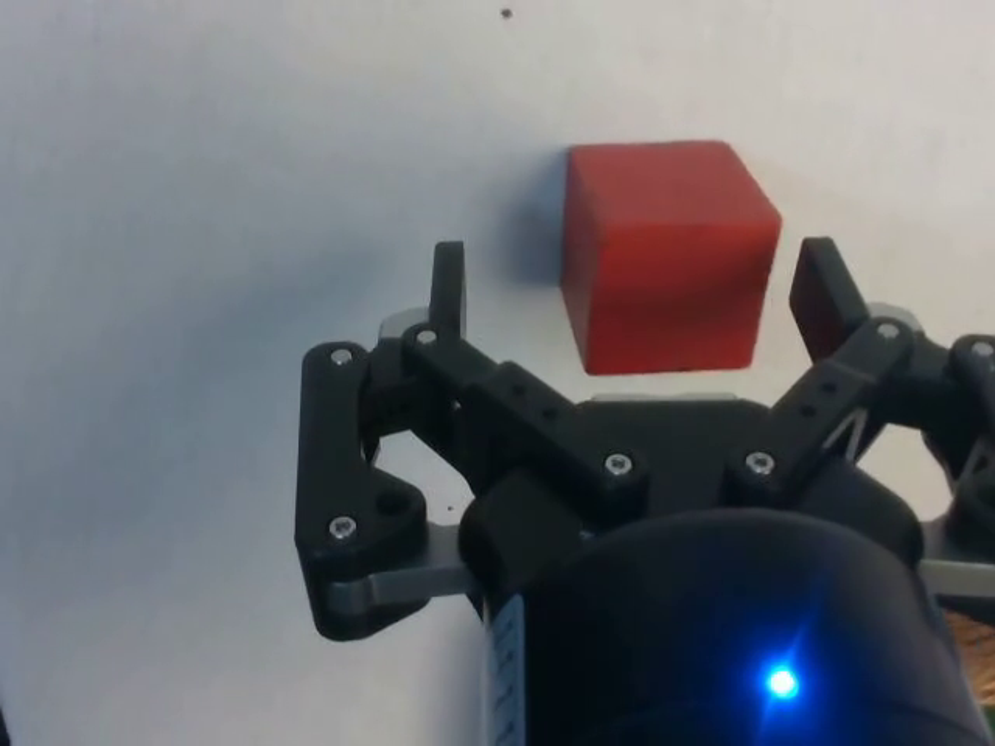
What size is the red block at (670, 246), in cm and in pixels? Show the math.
Real size ~ 6.7 cm
Opposite edges: (667, 143), (675, 370)
Apparent size = sqrt((675 - 667)**2 + (370 - 143)**2) = 227 px
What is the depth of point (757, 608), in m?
0.108
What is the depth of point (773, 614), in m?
0.107
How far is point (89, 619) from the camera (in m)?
0.381
